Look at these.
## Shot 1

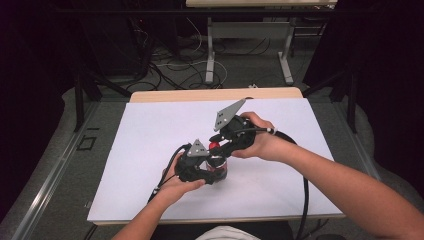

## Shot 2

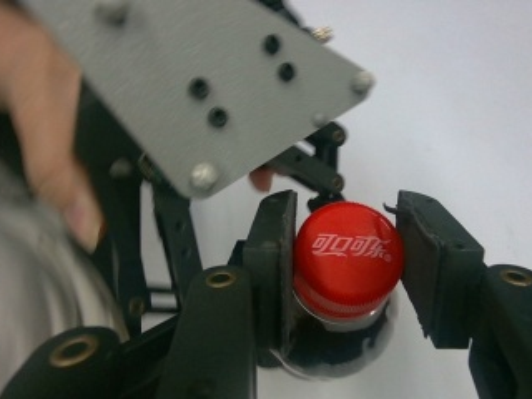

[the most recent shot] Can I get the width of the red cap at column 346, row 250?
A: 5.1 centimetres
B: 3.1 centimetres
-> B
